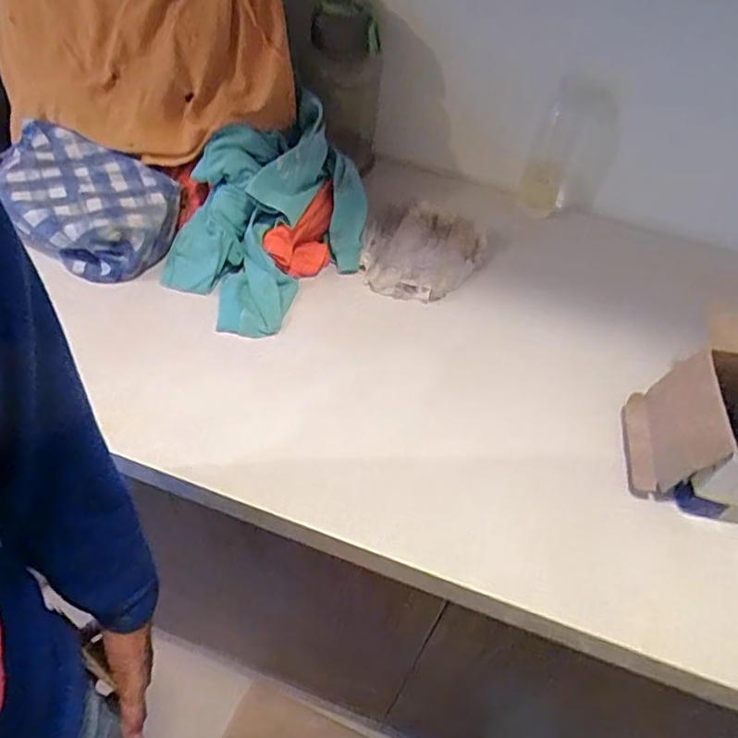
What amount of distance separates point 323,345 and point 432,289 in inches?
5.98

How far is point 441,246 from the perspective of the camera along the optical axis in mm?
775

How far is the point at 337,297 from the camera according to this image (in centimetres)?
71.8

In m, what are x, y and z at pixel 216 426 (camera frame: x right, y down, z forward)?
(-0.152, 0.058, 0.592)

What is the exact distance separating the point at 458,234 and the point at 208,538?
20.24 inches

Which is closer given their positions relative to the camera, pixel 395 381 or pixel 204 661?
pixel 395 381

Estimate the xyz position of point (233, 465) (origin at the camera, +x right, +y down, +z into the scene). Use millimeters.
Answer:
(-129, 92, 563)

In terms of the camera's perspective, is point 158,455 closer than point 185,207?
Yes

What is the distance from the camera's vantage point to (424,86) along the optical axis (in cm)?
82.4

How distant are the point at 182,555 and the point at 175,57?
61.4 cm

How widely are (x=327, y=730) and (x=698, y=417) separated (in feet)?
3.393

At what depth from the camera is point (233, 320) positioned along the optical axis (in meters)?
0.668

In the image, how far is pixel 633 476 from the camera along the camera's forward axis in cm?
58.1

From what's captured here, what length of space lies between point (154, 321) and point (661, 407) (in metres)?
0.559

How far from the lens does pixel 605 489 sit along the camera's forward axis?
574mm

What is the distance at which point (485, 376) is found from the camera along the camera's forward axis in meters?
0.650

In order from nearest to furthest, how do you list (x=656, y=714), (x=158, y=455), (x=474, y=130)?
(x=158, y=455), (x=656, y=714), (x=474, y=130)

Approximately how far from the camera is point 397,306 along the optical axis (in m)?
0.713

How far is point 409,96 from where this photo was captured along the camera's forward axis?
85.3 cm

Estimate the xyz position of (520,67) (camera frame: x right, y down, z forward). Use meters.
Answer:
(0.163, -0.324, 0.636)

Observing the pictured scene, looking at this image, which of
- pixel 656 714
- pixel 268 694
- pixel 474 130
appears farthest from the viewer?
pixel 268 694

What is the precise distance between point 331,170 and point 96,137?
0.295 m

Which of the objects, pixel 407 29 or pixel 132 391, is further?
pixel 407 29
